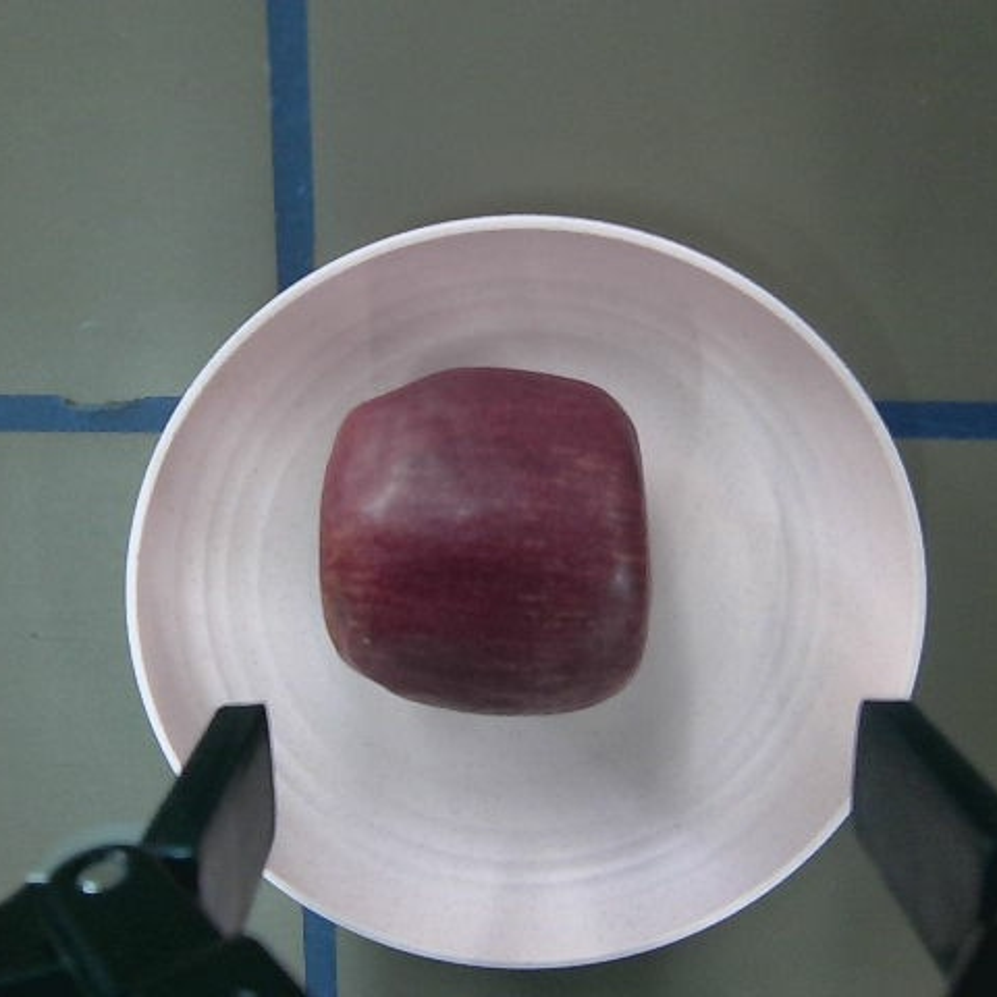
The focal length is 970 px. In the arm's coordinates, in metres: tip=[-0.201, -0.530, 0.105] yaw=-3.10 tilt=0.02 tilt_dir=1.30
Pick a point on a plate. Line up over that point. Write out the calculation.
Plate: pixel (590, 836)
Where the gripper would land: (554, 665)
Error right in the picture ≈ 0.013 m
Error up in the picture ≈ -0.083 m
Picture right, in the arm's axes = (cos(yaw), sin(yaw)) = (cos(-3.10), sin(-3.10)) = (-0.999, -0.042)
Picture up, in the arm's axes = (-sin(yaw), cos(yaw)) = (0.042, -0.999)
Move = error right × picture right + error up × picture up = 0.013 × (-0.999, -0.042) + (-0.083) × (0.042, -0.999) = (-0.016, 0.082) m
New position = tip + move = (-0.201, -0.530) + (-0.016, 0.082) = (-0.217, -0.448) m
Length of the move = √((-0.016)² + 0.082²) = 0.084 m
Already lined up (within 0.02 m)? 0.084 ≥ 0.02, so no
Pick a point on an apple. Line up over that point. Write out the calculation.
Apple: pixel (484, 530)
Where the gripper would land: (554, 665)
Error right in the picture ≈ -0.013 m
Error up in the picture ≈ 0.028 m
Picture right, in the arm's axes = (cos(yaw), sin(yaw)) = (cos(-3.10), sin(-3.10)) = (-0.999, -0.042)
Picture up, in the arm's axes = (-sin(yaw), cos(yaw)) = (0.042, -0.999)
Move = error right × picture right + error up × picture up = -0.013 × (-0.999, -0.042) + 0.028 × (0.042, -0.999) = (0.014, -0.027) m
New position = tip + move = (-0.201, -0.530) + (0.014, -0.027) = (-0.187, -0.557) m
Length of the move = √(0.014² + (-0.027)²) = 0.030 m
Already lined up (within 0.02 m)? 0.030 ≥ 0.02, so no
